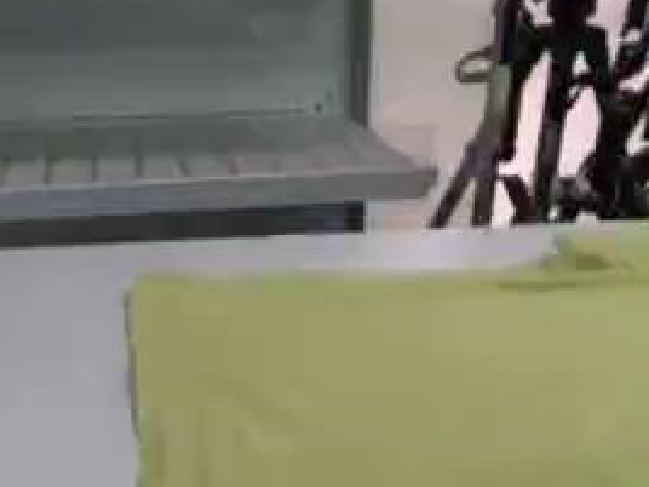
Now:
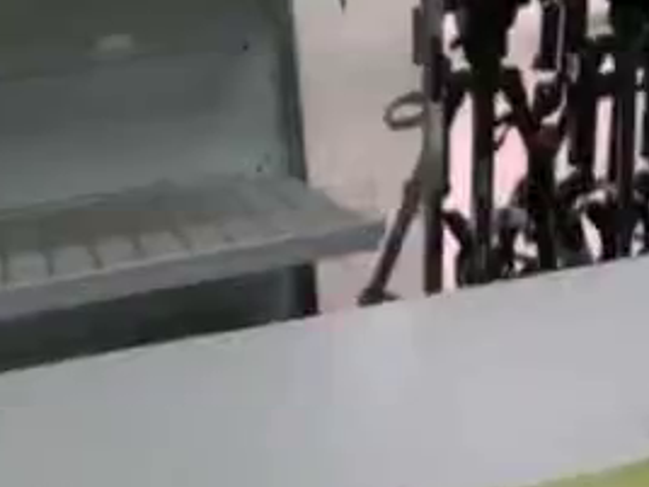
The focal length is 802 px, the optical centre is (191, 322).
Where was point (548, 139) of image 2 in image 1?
[625, 106]
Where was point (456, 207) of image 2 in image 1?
[517, 172]
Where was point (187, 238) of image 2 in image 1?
[238, 164]
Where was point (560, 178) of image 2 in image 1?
[633, 152]
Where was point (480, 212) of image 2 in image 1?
[542, 179]
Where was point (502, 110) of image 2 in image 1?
[579, 70]
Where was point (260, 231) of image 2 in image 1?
[310, 165]
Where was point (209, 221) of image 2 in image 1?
[260, 152]
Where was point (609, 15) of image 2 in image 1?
out of view
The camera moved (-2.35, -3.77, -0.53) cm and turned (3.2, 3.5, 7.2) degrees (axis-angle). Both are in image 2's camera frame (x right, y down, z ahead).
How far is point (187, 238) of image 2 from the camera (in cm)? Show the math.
Match in image 1: (238, 164)
Lens distortion: small
Without the rotation = (238, 164) rotated by (-3.2, -3.5, -7.2) degrees = (172, 209)
Parallax in y = 209 - 238 = -29 px
Pixels from centre = 209 - 322 = -113 px
Depth = (focal length × move down - pixels from centre × move ahead) / parallax = (802 × (-3.77) - (-113) × (-0.53)) / (-29) = (-3023.54 - 59.89) / (-29) = -3083.43 / (-29) = 106.3 cm
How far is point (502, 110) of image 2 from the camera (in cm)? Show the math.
Match in image 1: (579, 70)
Lens distortion: small
Without the rotation = (579, 70) rotated by (-3.2, -3.5, -7.2) degrees = (484, 83)
Parallax in y = 83 - 110 = -27 px
Pixels from centre = 83 - 322 = -239 px
Depth = (focal length × move down - pixels from centre × move ahead) / parallax = (802 × (-3.77) - (-239) × (-0.53)) / (-27) = (-3023.54 - 126.67) / (-27) = -3150.21 / (-27) = 116.7 cm
